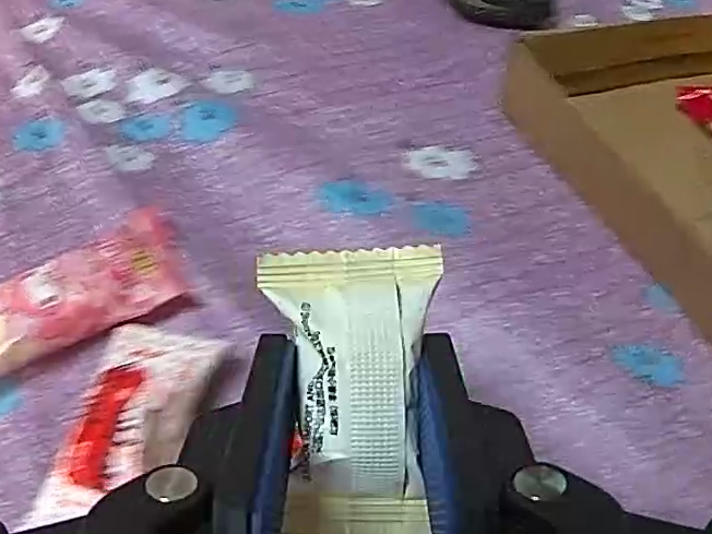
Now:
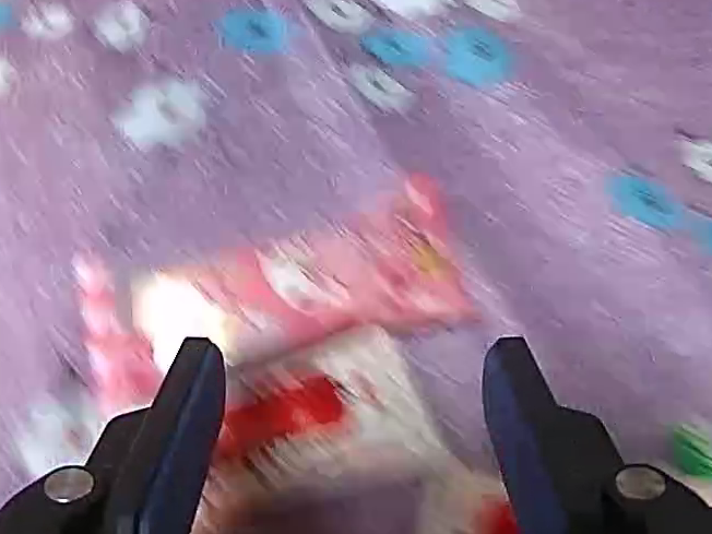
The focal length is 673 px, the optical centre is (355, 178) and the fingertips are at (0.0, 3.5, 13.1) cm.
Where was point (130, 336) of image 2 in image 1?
out of view
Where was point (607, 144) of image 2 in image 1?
[323, 163]
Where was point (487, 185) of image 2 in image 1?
[209, 209]
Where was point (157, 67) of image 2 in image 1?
out of view
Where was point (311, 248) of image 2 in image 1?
[57, 265]
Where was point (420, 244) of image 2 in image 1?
[143, 253]
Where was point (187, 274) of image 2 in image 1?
out of view
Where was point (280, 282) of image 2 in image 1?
[40, 295]
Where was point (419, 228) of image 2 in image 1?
[141, 242]
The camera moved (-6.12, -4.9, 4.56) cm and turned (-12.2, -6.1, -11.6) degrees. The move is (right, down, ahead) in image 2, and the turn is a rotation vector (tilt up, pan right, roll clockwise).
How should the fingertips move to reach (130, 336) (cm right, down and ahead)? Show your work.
In image 1: out of view, so can't triangulate
Estimated depth ≈ 15.1 cm
Right of the camera ≈ -5.4 cm
Down from the camera ≈ 3.8 cm
Offset = (right, down, depth) - fingertips = (-5.4, 3.8, 15.1) - (0.0, 3.5, 13.1) = (-5.4, 0.3, 2.0) cm
Is that point where the fingertips would close? no
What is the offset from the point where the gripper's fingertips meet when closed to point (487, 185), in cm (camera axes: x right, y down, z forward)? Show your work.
In image 1: (209, 209)
Lens distortion: small
Corrected for the turn = (209, 209) rotated by (12.2, 6.1, 11.6) degrees = (292, 43)
Parallax in x = 292 - 487 = -195 px
Pixels from centre = 292 - 355 = -63 px
Depth = (focal length · move right - pixels from centre · move ahead) / parallax = (673 · (-6.12) - (-63) · 4.56) / (-195) = (-4118.76 - (-287.28)) / (-195) = -3831.48 / (-195) = 19.6 cm
Right of the camera = (x - centre x) · depth / focal length = (487 - 355) · 19.6 / 673 = 3.8 cm
Down from the camera = (y - centre y) · depth / focal length = (185 - 178) · 19.6 / 673 = 0.2 cm
Offset = (right, down, depth) - fingertips = (3.8, 0.2, 19.6) - (0.0, 3.5, 13.1) = (3.8, -3.3, 6.5) cm
Is that point where the fingertips would close? no
